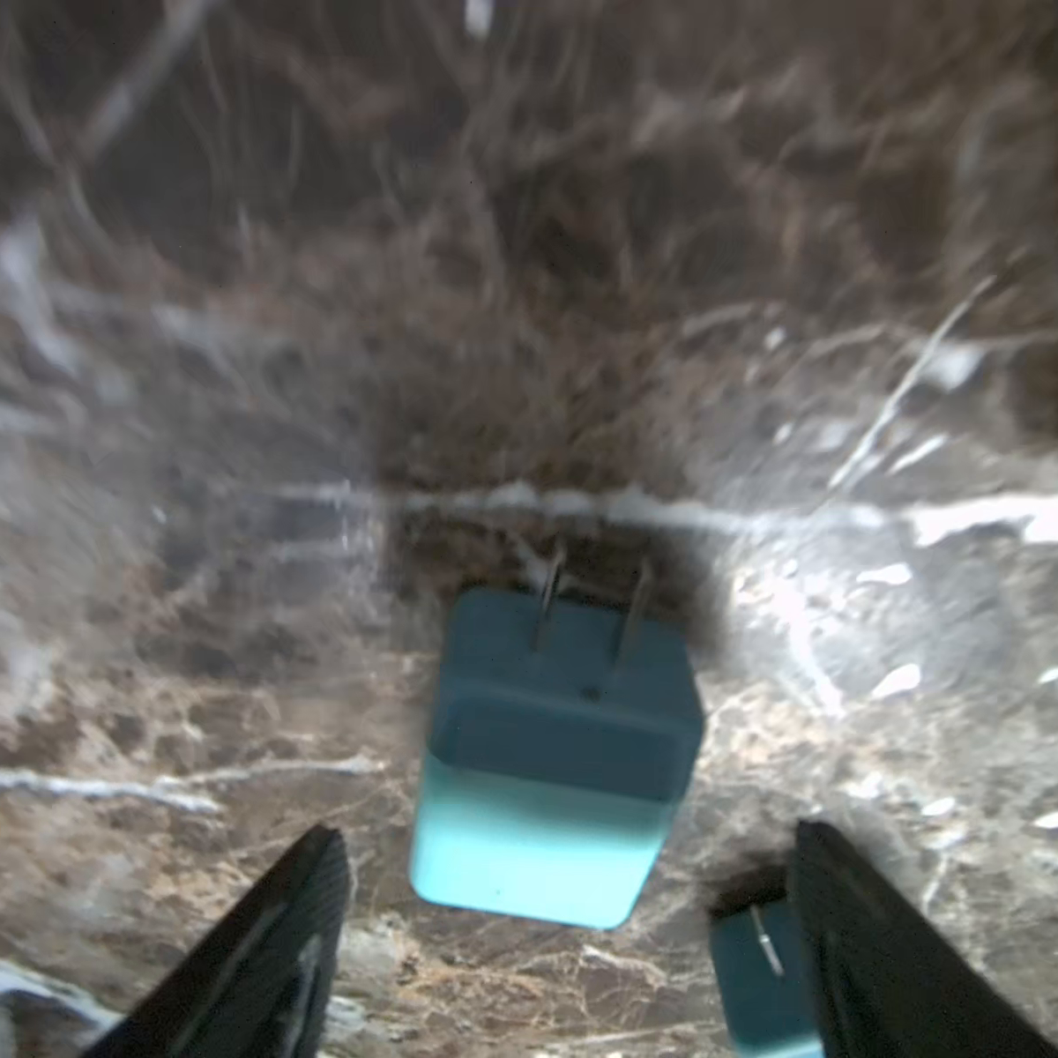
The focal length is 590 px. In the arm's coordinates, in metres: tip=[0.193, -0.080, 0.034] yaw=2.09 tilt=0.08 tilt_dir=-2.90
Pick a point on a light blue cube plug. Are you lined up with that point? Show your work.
Light blue cube plug: at (565, 740)
Where the gripper would land: (564, 853)
Error right in the picture ~ 0.001 m
Error up in the picture ~ 0.024 m
Picture right, in the arm's axes = (cos(yaw), sin(yaw)) = (cos(2.09), sin(2.09)) = (-0.496, 0.868)
Picture up, in the arm's axes = (-sin(yaw), cos(yaw)) = (-0.868, -0.496)
Move = error right * picture right + error up * picture up = 0.001 * (-0.496, 0.868) + 0.024 * (-0.868, -0.496) = (-0.021, -0.011) m
New position = tip + move = (0.193, -0.080) + (-0.021, -0.011) = (0.172, -0.091) m
Distance to move = sqrt((-0.021)**2 + (-0.011)**2) = 0.024 m
Lined up (within 0.02 m)? 0.024 >= 0.02, so no
